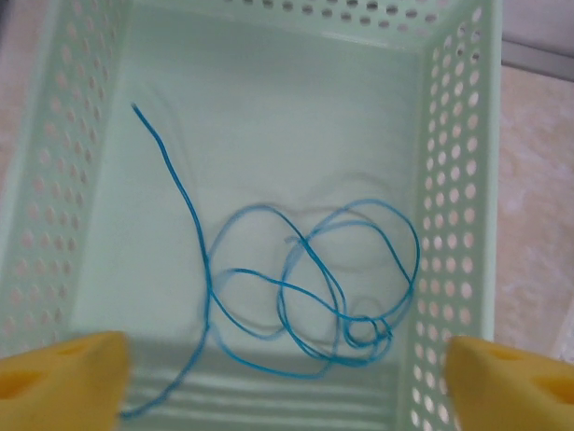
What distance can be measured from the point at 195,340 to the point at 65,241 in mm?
106

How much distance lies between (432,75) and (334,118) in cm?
8.3

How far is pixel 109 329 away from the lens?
0.245 metres

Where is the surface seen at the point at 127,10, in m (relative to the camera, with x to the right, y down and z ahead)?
(-0.118, -0.151, 0.268)

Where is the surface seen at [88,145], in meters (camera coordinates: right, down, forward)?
(-0.130, -0.046, 0.238)

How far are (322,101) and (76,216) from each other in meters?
0.193

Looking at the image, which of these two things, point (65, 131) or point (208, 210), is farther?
point (208, 210)

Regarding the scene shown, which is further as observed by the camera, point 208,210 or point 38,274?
point 208,210

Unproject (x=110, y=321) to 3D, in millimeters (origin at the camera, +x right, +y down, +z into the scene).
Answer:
(-119, 72, 245)

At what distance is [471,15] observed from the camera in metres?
0.239

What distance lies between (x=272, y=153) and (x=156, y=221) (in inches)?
3.82

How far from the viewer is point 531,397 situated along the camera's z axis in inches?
2.46

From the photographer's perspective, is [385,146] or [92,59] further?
[385,146]

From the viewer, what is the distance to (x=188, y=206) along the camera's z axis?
0.859 feet

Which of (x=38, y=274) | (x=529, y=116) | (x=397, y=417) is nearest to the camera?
(x=38, y=274)

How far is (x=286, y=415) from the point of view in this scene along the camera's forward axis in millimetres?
251

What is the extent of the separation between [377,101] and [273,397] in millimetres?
234

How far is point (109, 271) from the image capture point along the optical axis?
0.818ft

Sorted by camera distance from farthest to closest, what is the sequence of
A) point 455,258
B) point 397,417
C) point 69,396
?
point 397,417 > point 455,258 > point 69,396

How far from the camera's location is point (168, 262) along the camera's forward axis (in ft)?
0.837

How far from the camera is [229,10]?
276 mm

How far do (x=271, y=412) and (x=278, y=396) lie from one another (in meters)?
0.012

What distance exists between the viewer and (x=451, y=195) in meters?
0.239
